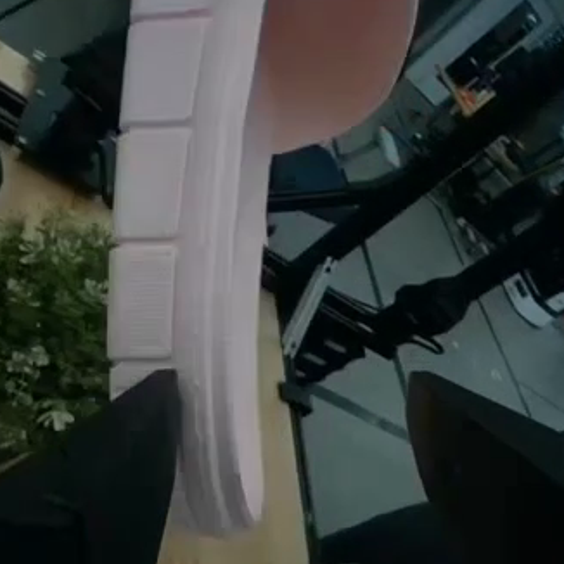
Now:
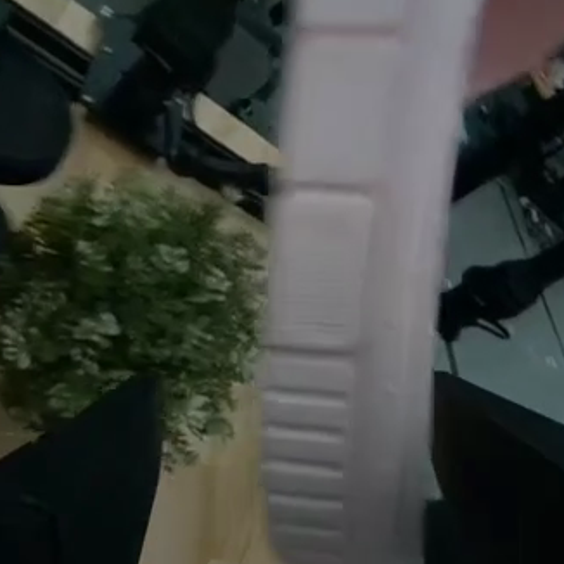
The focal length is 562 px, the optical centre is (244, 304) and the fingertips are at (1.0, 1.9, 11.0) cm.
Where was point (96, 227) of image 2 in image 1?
[24, 265]
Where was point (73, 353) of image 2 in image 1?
[7, 386]
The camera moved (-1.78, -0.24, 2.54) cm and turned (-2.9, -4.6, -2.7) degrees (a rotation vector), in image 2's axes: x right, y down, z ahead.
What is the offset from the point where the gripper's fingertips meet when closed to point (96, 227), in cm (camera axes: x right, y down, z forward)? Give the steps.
In image 1: (24, 265)
Lens distortion: small
With the camera's turn undone = (24, 265) rotated by (2.9, 4.6, 2.7) degrees = (76, 229)
Shift in x = 76 - 96 = -20 px
Pixels from centre = 76 - 244 = -168 px
Depth = (focal length × move right - pixels from centre × move ahead) / shift = (562 × (-1.78) - (-168) × 2.54) / (-20) = (-1000.36 - (-426.72)) / (-20) = -573.64 / (-20) = 28.7 cm
Right of the camera = (x - centre x) × depth / focal length = (96 - 244) × 28.7 / 562 = -7.6 cm
Down from the camera = (y - centre y) × depth / focal length = (227 - 304) × 28.7 / 562 = -3.9 cm
From the fingertips = (right, down, depth) - fingertips = (-7.6, -3.9, 28.7) - (1.0, 1.9, 11.0) = (-8.6, -5.8, 17.7) cm
If I closed now, would that point be between the fingertips? no
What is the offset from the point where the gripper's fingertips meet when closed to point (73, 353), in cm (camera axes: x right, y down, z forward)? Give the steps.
In image 1: (7, 386)
Lens distortion: small, but the parallax is too slight for a reliable depth
Depth by eye ≈ 28.0 cm
Right of the camera = (x - centre x) × depth / focal length = (73 - 244) × 28.0 / 562 = -8.5 cm
Down from the camera = (y - centre y) × depth / focal length = (353 - 304) × 28.0 / 562 = 2.4 cm
From the fingertips = (right, down, depth) - fingertips = (-8.5, 2.4, 28.0) - (1.0, 1.9, 11.0) = (-9.5, 0.5, 17.0) cm
If I closed now, would that point be between the fingertips? no
